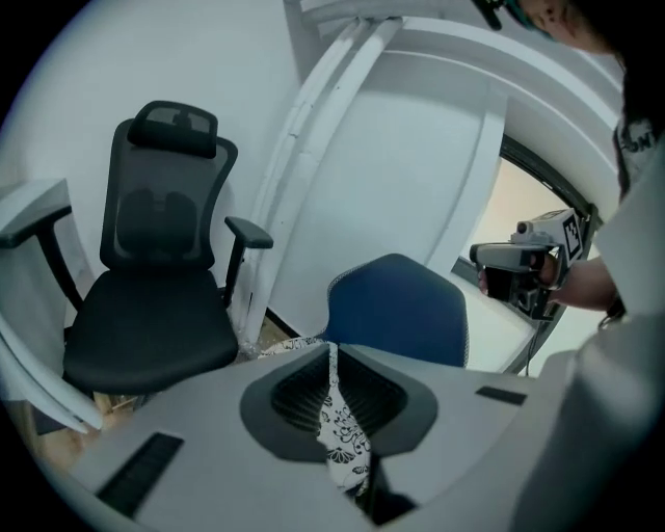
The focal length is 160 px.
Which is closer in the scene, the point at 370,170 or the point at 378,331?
the point at 378,331

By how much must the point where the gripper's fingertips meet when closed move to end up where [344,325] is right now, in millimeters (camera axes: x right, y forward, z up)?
(32, 396, -149)

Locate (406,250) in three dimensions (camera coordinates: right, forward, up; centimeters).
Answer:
(30.3, 60.6, 6.0)

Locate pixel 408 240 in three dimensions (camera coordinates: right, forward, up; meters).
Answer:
(0.309, 0.597, 0.102)

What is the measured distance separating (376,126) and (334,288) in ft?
2.456

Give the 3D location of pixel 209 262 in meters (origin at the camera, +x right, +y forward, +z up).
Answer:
(-0.547, 0.593, 0.014)

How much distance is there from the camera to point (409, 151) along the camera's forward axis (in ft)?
1.751

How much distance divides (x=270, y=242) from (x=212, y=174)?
19.06 inches

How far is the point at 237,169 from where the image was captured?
727mm

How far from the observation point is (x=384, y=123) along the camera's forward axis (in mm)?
551

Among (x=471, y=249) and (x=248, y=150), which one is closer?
(x=471, y=249)

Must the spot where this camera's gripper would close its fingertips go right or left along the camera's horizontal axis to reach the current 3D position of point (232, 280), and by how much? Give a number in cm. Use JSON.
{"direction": "left", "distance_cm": 35.7}

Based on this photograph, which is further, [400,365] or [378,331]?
[378,331]

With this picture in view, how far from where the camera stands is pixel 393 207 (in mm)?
605

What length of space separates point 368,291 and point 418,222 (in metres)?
0.359

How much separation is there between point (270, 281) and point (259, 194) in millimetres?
397

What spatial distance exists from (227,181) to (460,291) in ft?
3.816

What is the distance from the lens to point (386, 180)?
60.0 centimetres

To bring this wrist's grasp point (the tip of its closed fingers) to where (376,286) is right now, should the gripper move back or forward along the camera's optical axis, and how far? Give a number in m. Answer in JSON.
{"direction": "forward", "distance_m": 0.346}

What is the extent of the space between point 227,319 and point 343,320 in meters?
0.374

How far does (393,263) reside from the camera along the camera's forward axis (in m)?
0.480

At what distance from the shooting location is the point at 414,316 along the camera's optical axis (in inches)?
15.68

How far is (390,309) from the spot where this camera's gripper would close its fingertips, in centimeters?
36.4

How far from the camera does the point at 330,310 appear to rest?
1.712 feet

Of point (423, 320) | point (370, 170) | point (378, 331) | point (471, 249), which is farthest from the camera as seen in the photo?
point (370, 170)

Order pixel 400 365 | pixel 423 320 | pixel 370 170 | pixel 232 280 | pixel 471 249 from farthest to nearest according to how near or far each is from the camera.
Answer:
pixel 370 170, pixel 232 280, pixel 423 320, pixel 471 249, pixel 400 365

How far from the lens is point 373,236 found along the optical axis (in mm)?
661
